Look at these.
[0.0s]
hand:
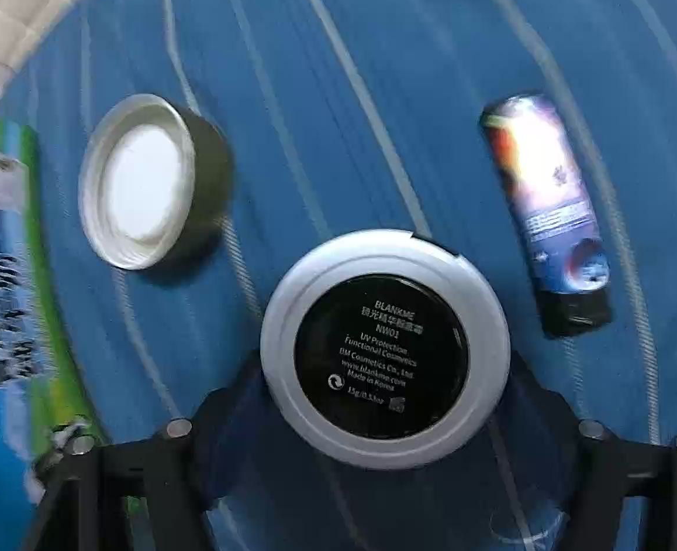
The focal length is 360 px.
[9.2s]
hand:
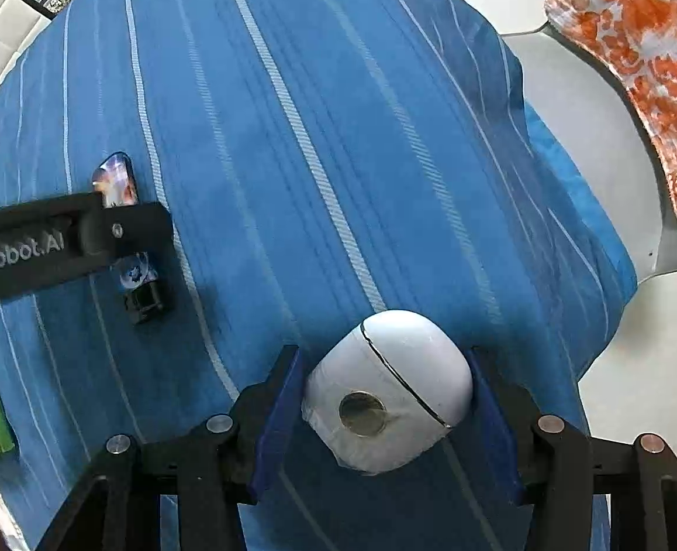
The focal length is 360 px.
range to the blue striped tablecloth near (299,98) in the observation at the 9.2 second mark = 111 mm
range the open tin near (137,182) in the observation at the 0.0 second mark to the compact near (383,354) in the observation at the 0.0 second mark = 96 mm
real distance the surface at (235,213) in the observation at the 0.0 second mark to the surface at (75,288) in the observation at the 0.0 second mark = 105 mm
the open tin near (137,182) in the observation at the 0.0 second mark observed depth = 106 mm
